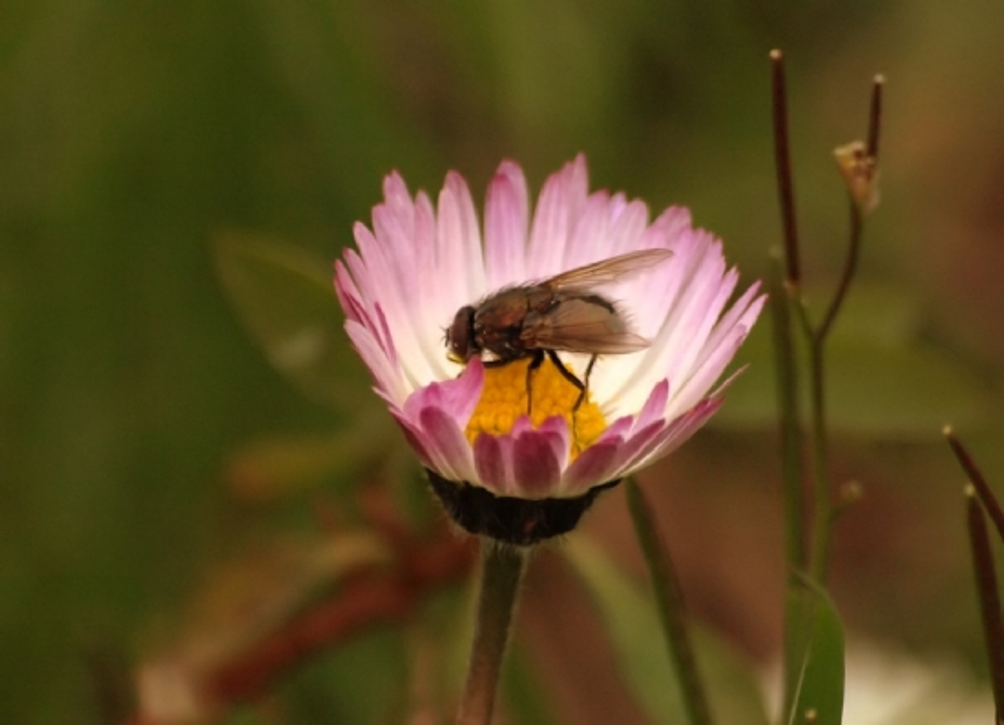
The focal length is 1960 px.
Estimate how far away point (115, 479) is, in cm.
12.1
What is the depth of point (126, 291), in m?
0.123
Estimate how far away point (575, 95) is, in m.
0.125
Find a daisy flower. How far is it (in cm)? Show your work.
Position in the image: (539, 397)
Edge pixels: (342, 305), (721, 371)
Size in the image = √((721 - 342)² + (371 - 305)²) = 385 px
Actual size ≈ 1.4 cm
Depth = focal length × actual size / size in the image = 1960 × 1.4 / 385 = 7.1 cm
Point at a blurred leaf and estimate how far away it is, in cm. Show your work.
Position in the image: (871, 375)
Edge pixels: (743, 375), (988, 389)
Size in the image = √((988 - 743)² + (389 - 375)²) = 245 px
Actual size ≈ 1.2 cm
Depth = focal length × actual size / size in the image = 1960 × 1.2 / 245 = 9.6 cm
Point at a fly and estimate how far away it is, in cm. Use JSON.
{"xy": [552, 320], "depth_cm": 7.3}
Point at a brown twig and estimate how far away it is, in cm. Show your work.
Position in the image: (342, 618)
Edge pixels: (209, 694), (470, 546)
Size in the image = √((470 - 209)² + (694 - 546)²) = 300 px
Actual size ≈ 1.6 cm
Depth = focal length × actual size / size in the image = 1960 × 1.6 / 300 = 10.5 cm
